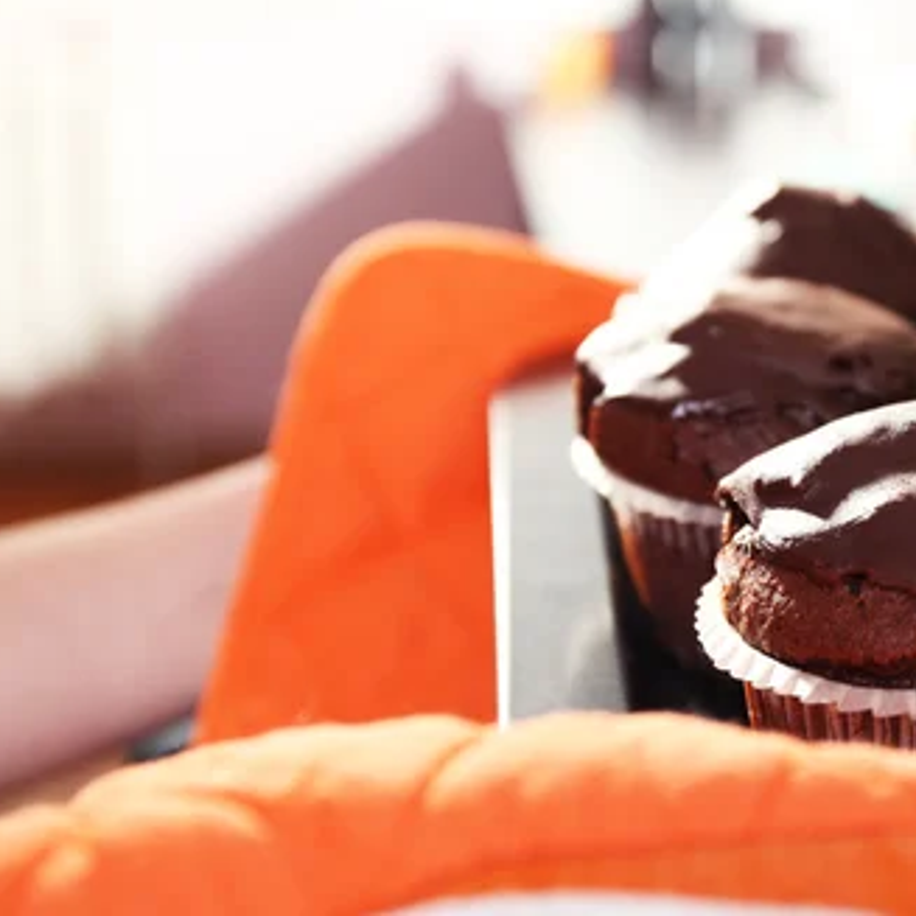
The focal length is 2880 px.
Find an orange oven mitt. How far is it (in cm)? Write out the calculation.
Pixel: (390, 483)
Opposite edges: (301, 724), (480, 231)
Size in the image = sqrt((480 - 301)^2 + (724 - 231)^2) = 524 px
Actual size ≈ 10.0 cm
Depth = focal length * actual size / size in the image = 2880 * 10.0 / 524 = 55.0 cm
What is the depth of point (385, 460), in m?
0.55
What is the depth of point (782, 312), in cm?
47.8
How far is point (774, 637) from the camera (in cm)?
39.9
